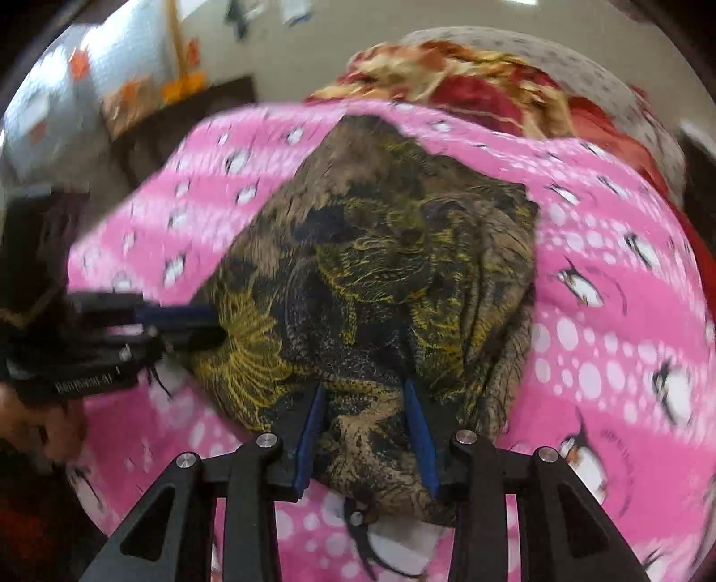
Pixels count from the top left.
distance from camera to pixel (329, 479)?
(a) 99 millimetres (b) 48 millimetres
=> a
pixel (257, 256) further than 400 millimetres from cam
(a) Yes (b) No
=> b
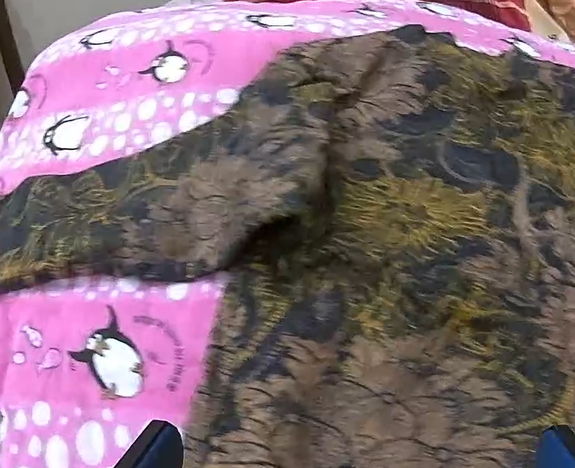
distance from camera to pixel (501, 441)?
(a) 523 millimetres (b) 352 millimetres (c) 159 millimetres (d) 237 millimetres
=> c
pixel (498, 111) further than 100 millimetres from cam
(a) No (b) Yes
=> b
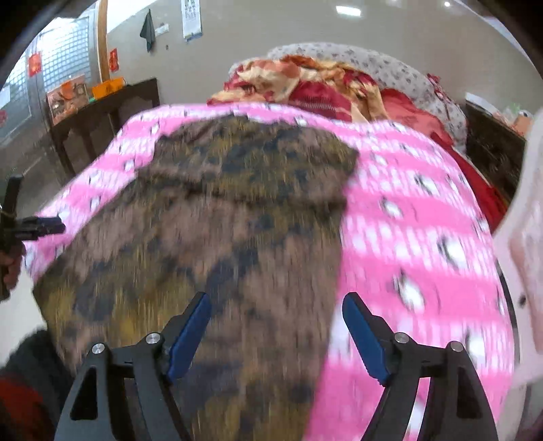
distance from camera to pixel (274, 382)?
(a) 260 millimetres (b) 135 millimetres (c) 502 millimetres (d) 70 millimetres
=> b
pixel (220, 339) further than 80 millimetres from cam
(a) Yes (b) No
=> a
